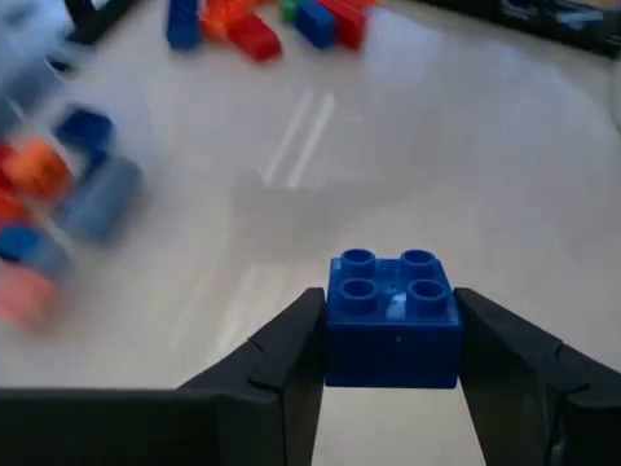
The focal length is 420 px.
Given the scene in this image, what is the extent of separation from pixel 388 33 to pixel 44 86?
35.9 cm

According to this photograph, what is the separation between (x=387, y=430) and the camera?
0.270 m

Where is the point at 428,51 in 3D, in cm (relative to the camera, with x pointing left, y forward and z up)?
(-13.6, 47.3, 20.8)

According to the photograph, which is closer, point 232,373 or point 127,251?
point 232,373

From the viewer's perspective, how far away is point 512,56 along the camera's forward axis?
0.479 m

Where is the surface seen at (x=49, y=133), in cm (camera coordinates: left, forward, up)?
(22.8, 38.0, 8.7)

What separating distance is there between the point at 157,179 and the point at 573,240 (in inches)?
14.35

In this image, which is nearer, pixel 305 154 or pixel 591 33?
pixel 305 154

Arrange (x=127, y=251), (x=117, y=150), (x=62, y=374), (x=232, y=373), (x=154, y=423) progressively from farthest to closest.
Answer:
(x=117, y=150)
(x=127, y=251)
(x=62, y=374)
(x=232, y=373)
(x=154, y=423)

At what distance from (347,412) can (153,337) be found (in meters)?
0.143

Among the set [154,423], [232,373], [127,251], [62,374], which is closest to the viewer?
[154,423]

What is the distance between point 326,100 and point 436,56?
0.151 metres

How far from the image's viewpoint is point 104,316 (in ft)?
0.990

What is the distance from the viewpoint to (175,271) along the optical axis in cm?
32.2

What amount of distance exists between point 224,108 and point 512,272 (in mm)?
301

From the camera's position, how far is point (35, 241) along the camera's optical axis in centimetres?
29.2

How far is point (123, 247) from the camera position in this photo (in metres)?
0.329

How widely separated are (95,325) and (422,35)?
1.476 feet

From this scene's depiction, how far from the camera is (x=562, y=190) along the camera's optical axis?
37.9 centimetres

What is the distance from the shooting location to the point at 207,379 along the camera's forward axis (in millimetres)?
63

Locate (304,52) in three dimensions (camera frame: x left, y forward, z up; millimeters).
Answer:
(6, 458, 196)

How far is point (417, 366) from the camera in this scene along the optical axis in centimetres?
9.3

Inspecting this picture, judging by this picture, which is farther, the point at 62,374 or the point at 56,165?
the point at 56,165
